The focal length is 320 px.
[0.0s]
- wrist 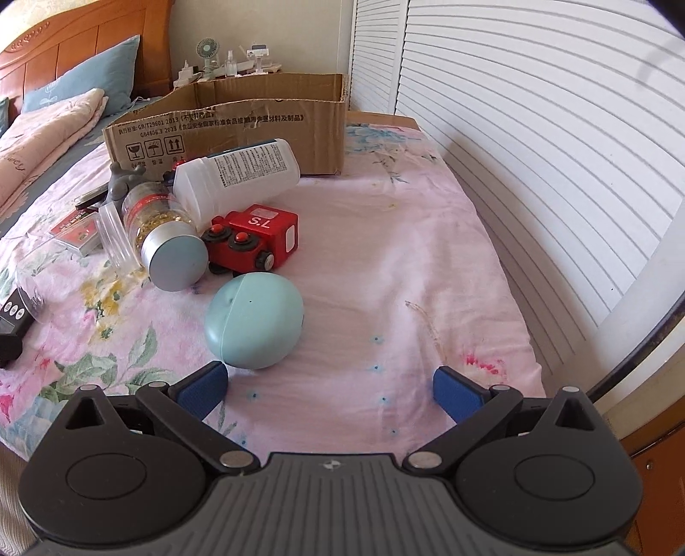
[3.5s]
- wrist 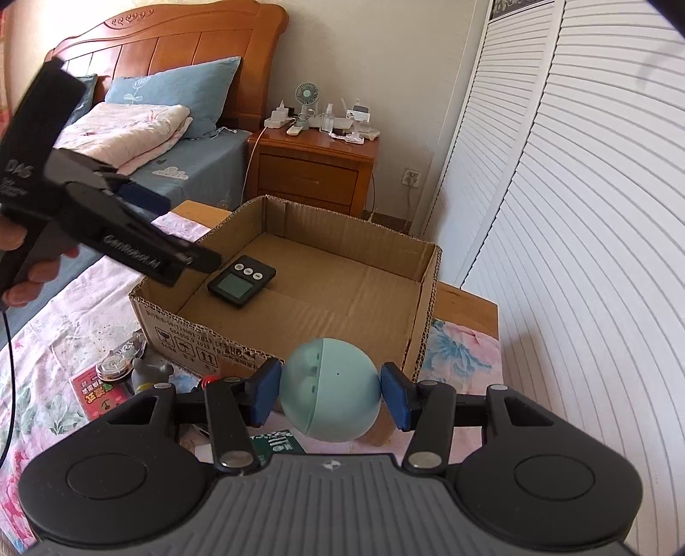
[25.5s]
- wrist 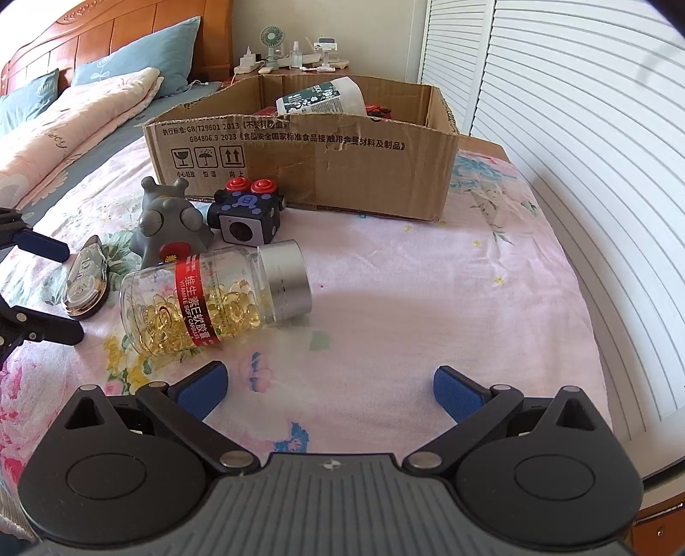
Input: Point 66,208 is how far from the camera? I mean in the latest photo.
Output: 271 mm
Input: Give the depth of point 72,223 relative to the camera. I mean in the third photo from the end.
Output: 233 mm
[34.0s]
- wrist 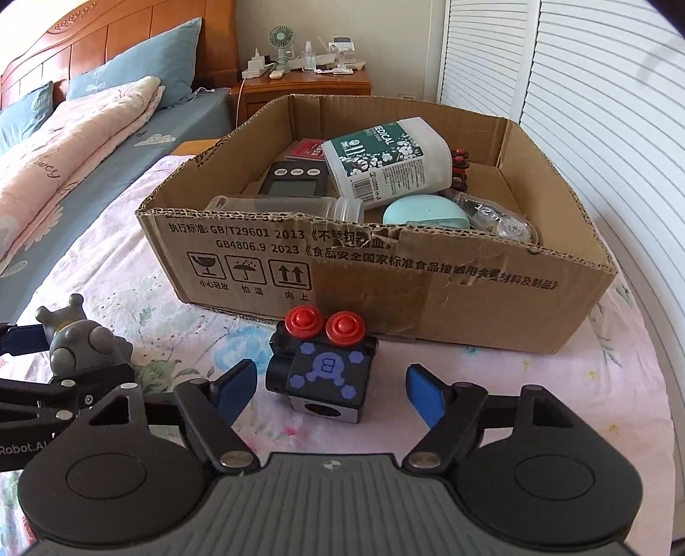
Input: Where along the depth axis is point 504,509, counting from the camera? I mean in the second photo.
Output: 39 mm
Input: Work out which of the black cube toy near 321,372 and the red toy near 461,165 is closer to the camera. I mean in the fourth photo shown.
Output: the black cube toy
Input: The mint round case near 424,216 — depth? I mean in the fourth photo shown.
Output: 195 mm
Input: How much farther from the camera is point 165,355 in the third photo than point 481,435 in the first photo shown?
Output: 94 mm
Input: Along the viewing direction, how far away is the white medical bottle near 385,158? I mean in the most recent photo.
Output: 196 mm
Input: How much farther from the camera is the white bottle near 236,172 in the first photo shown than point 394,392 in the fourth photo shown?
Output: 35 mm
